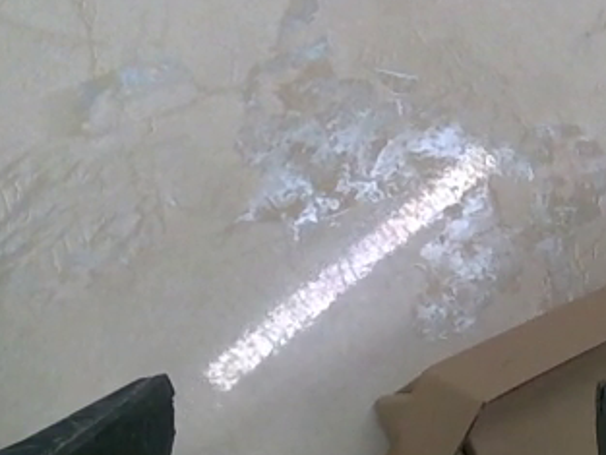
what is distance of the point at (202, 6) to the camera Answer: roughly 34.8 cm
How much extra distance from the camera does the point at (144, 72) have compared with the point at (496, 423)? Answer: roughly 13.5 cm
Tell me the distance between the camera and the point at (105, 281). Answer: roughly 30.9 cm
If you stretched a string from the point at (31, 30) straight to the point at (144, 72), how long would it be? Answer: roughly 4.9 cm
Find the distance between the point at (31, 30) and the camera. Answer: roughly 34.0 cm
Find the distance between the point at (335, 380) and the camera. Answer: roughly 30.1 cm
camera to the point at (546, 353) distance pls Answer: roughly 19.8 cm
distance from the point at (546, 353) to the point at (496, 423)? Answer: roughly 2.4 cm
